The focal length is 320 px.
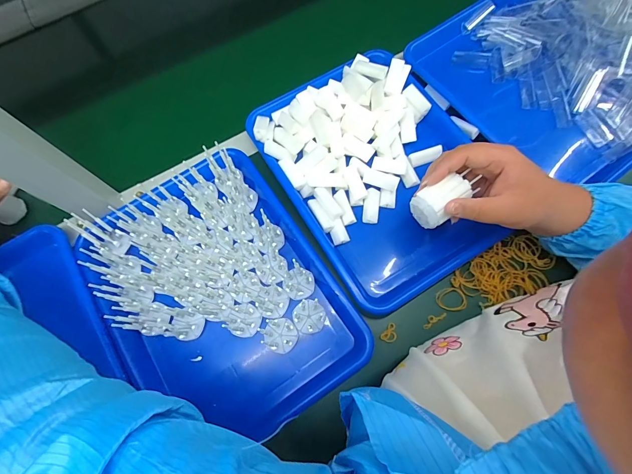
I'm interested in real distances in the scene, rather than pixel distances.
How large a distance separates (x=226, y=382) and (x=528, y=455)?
33.2 centimetres

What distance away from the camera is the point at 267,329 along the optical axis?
38.4 cm

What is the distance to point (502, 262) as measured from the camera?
1.337 ft

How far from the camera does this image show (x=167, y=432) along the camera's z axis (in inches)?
8.29

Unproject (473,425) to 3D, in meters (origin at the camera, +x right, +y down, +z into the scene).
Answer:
(0.093, 0.111, 0.192)

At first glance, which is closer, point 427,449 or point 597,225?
point 427,449

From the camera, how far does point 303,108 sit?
18.44 inches

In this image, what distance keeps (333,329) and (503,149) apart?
26.8cm

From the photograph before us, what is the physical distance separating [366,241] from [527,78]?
1.159 ft

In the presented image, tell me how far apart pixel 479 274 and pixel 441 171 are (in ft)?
0.49

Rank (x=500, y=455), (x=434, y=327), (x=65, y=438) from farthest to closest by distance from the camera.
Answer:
1. (x=434, y=327)
2. (x=65, y=438)
3. (x=500, y=455)

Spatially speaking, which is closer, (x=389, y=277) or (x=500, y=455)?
(x=500, y=455)

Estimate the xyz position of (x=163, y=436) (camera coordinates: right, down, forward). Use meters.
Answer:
(-0.097, 0.127, 0.206)

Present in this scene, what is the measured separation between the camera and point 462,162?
327 mm

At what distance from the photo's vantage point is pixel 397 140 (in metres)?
0.45

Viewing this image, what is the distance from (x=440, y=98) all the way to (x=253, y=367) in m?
0.44

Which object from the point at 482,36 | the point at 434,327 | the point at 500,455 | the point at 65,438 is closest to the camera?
the point at 500,455

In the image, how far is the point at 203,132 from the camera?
2.149ft

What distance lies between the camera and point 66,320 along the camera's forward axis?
379 millimetres

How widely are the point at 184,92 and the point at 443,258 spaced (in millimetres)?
545

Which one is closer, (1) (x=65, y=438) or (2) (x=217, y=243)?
(1) (x=65, y=438)

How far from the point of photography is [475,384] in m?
0.24

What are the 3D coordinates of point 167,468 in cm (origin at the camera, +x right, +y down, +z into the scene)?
(-8.3, 13.0, 18.2)
